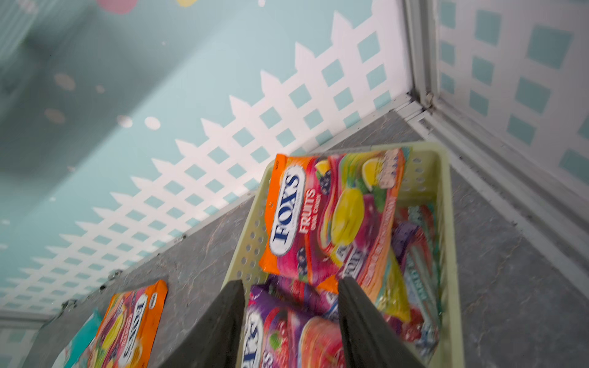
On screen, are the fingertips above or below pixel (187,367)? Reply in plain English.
In the image, the fingertips are above pixel (187,367).

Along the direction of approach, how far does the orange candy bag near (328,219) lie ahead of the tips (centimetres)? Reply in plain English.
To be level with the orange candy bag near (328,219), the gripper must still advance 10.7 centimetres.

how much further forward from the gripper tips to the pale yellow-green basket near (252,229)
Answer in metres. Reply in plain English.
The approach-axis offset between the TCP and the pale yellow-green basket near (252,229) is 0.151 metres.

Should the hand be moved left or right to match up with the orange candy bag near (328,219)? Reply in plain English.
To line up with the orange candy bag near (328,219), the gripper must shift right.

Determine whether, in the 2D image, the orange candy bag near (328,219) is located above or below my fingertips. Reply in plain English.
The orange candy bag near (328,219) appears above the fingertips in the 2D image.

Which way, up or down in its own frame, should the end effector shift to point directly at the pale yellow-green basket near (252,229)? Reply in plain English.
In the end effector's frame, pointing straight at the pale yellow-green basket near (252,229) requires the gripper to move down.

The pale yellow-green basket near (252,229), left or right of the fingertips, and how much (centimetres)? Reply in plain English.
The TCP must translate sideways to align with the pale yellow-green basket near (252,229), by 5.2 centimetres to the left.

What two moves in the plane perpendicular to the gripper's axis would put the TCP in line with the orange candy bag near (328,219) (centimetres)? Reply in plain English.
The sideways and vertical offset from the gripper's axis to the orange candy bag near (328,219) is 3.8 centimetres to the right and 3.9 centimetres down.

